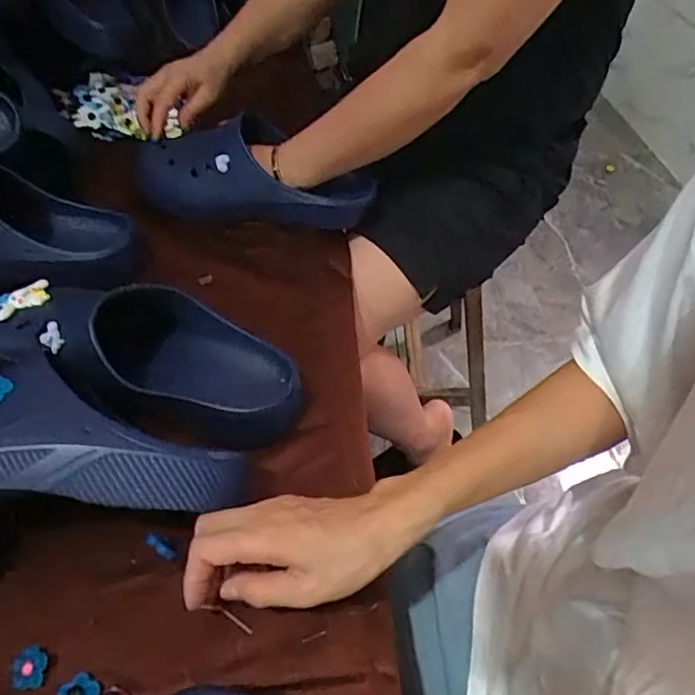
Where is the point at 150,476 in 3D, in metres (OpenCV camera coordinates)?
(-0.126, 0.083, 0.379)

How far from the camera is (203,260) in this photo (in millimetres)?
655

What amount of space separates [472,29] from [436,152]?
13.7cm

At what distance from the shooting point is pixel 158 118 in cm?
78.4

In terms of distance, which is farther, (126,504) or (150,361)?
(150,361)

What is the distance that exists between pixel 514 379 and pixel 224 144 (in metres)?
0.964

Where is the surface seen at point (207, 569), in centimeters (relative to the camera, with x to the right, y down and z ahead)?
(-8.6, 13.6, 36.4)

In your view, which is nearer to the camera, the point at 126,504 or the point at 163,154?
the point at 126,504

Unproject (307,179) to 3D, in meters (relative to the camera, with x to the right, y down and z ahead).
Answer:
(-0.048, -0.199, 0.705)

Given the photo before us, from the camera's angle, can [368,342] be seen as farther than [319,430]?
Yes

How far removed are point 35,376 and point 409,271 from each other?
0.441 metres

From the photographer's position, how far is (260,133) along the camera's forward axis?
2.467 ft

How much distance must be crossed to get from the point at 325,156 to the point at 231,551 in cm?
48.9

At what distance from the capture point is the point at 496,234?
0.771m

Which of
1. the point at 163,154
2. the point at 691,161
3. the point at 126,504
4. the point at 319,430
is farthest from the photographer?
the point at 691,161

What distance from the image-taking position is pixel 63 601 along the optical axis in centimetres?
42.1

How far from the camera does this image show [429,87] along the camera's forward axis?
619 mm

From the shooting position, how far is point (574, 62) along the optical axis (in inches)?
26.47

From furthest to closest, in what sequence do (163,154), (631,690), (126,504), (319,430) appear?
(163,154), (319,430), (126,504), (631,690)

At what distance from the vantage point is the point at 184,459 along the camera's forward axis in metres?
0.387

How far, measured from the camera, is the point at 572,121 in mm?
747

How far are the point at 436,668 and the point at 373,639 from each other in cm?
12.0

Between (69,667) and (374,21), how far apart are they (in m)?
0.843
